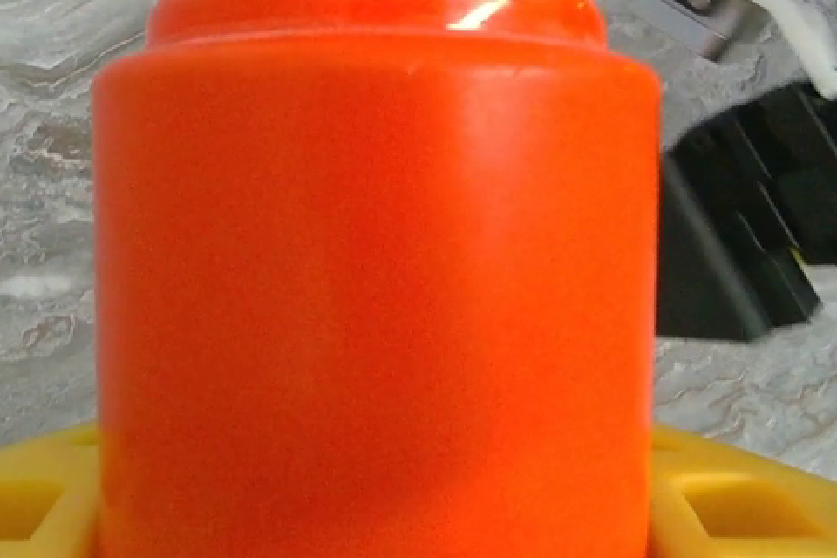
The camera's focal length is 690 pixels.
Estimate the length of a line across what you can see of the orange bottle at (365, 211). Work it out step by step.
True size ≈ 4.7 cm
Edges: (96, 211), (654, 211)
Size in pixels = 654 - 96 = 558 px
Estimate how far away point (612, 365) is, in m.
0.054
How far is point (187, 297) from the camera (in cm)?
5.1
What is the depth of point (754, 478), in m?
0.065
